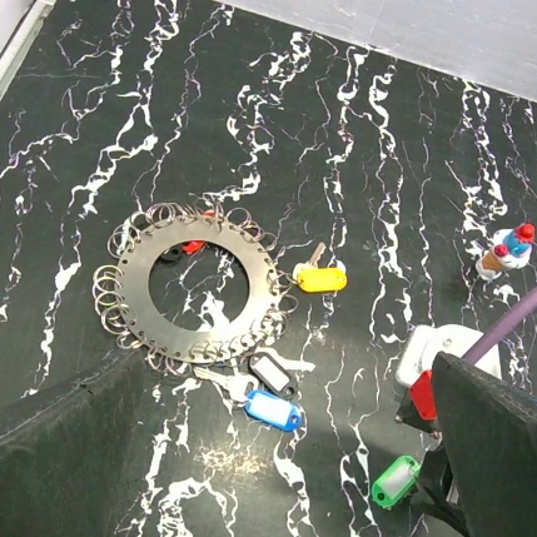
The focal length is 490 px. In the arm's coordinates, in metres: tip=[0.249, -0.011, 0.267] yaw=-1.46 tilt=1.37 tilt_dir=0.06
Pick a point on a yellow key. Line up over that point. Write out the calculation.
Yellow key: at (329, 278)
Where the gripper would land: (203, 481)
Offset right in the image ≈ 0.099 m
Offset up in the image ≈ 0.180 m
Image right, in the arm's axes = (cos(yaw), sin(yaw)) = (cos(-1.46), sin(-1.46)) = (0.111, -0.994)
Image up, in the arm's axes = (-sin(yaw), cos(yaw)) = (0.994, 0.111)
Move = offset right × image right + offset up × image up = 0.099 × (0.111, -0.994) + 0.180 × (0.994, 0.111) = (0.190, -0.078) m
Goal = tip + move = (0.249, -0.011) + (0.190, -0.078) = (0.439, -0.089) m
Distance to move = √(0.190² + (-0.078)²) = 0.205 m
Lined up to begin with (within 0.02 m)? 0.205 ≥ 0.02, so no
